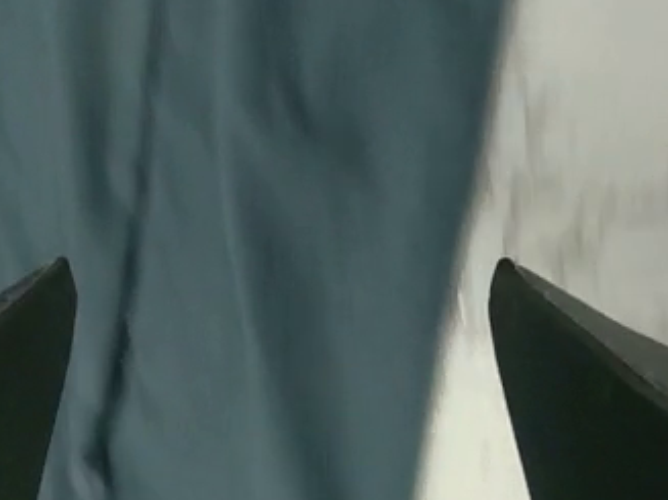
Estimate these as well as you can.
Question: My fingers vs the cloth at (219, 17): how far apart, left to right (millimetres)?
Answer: 20 millimetres left

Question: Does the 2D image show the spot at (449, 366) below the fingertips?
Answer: yes

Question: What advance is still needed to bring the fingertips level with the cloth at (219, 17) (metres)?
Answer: 0.124 metres

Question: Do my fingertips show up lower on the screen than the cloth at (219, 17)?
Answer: yes

